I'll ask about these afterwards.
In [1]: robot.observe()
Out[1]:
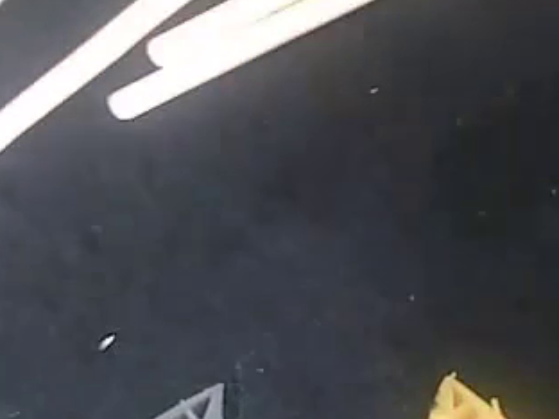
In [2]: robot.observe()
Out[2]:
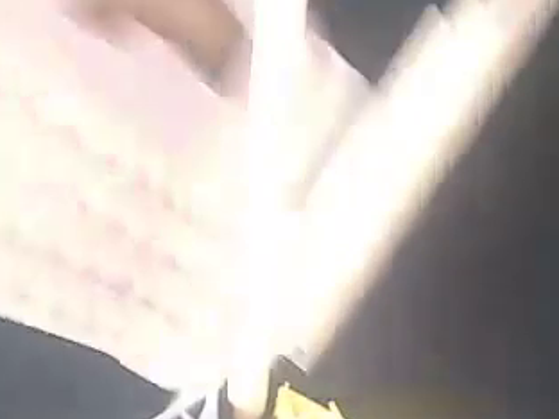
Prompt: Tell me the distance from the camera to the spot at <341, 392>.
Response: 0.299m

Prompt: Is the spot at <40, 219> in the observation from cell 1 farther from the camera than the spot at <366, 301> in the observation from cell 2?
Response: No

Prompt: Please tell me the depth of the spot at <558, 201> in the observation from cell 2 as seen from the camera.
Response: 0.297m

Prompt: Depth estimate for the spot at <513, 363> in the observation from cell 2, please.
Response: 0.277m

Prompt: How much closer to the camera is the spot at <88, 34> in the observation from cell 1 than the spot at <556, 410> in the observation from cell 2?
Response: 0.091m

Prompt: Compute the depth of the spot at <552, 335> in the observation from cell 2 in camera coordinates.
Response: 0.275m

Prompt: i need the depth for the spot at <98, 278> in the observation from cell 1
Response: 0.175m

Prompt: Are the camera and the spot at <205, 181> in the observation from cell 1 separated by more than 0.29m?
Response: No

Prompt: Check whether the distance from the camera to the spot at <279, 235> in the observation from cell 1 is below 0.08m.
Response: No

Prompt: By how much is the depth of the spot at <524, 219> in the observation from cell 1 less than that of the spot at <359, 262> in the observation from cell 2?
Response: 0.145m

